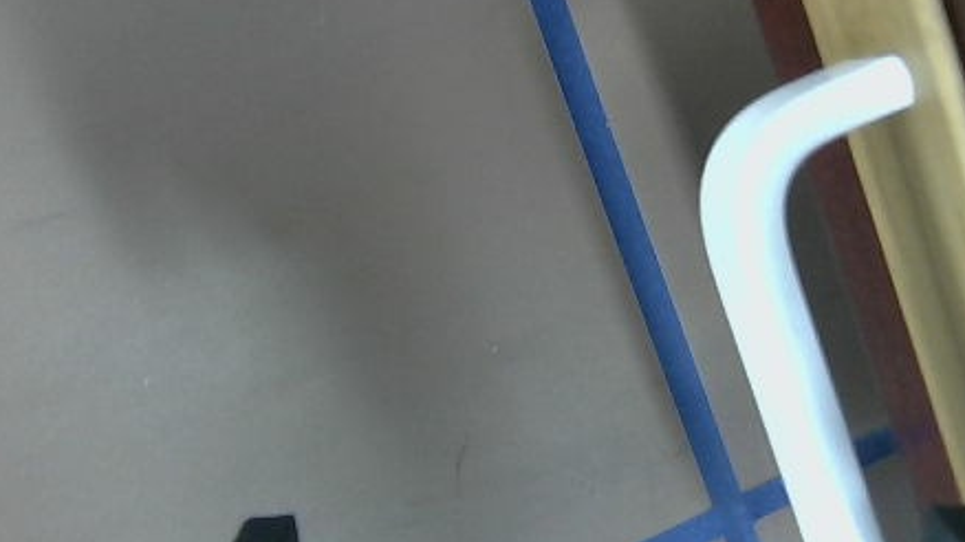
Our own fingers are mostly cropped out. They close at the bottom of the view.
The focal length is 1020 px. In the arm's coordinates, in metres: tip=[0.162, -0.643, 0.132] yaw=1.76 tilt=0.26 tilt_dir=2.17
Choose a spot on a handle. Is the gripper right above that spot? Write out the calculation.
Handle: at (783, 364)
Spot straight below the gripper: (461, 369)
Error right in the image ~ 0.018 m
Error up in the image ~ 0.031 m
Image right, in the arm's axes = (cos(yaw), sin(yaw)) = (cos(1.76), sin(1.76)) = (-0.188, 0.982)
Image up, in the arm's axes = (-sin(yaw), cos(yaw)) = (-0.982, -0.188)
Move = error right * image right + error up * image up = 0.018 * (-0.188, 0.982) + 0.031 * (-0.982, -0.188) = (-0.034, 0.012) m
New position = tip + move = (0.162, -0.643) + (-0.034, 0.012) = (0.128, -0.631) m
Distance to move = sqrt((-0.034)**2 + 0.012**2) = 0.036 m
Lined up (within 0.02 m)? 0.036 >= 0.02, so no
